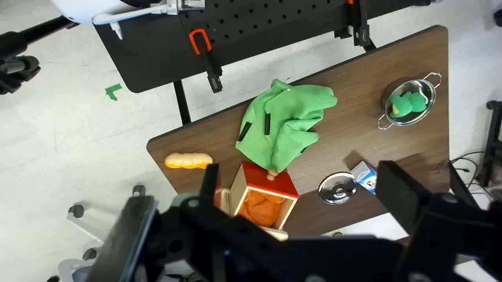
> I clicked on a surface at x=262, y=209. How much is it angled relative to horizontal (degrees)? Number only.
23
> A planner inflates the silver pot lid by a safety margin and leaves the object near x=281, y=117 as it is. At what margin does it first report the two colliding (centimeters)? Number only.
13.0
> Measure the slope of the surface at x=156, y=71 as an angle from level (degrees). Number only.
0
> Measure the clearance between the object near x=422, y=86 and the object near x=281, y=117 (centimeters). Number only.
12.1
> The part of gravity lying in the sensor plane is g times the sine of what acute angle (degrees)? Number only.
32
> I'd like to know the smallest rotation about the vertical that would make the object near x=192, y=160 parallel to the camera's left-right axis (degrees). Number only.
6
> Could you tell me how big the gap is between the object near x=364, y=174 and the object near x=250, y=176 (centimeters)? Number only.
15.0
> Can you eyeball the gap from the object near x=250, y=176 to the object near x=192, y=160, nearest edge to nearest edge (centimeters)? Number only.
5.8
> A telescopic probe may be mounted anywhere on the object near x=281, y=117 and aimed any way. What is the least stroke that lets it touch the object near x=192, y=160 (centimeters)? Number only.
5.9
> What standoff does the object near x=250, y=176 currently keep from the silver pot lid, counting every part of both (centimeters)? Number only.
9.4
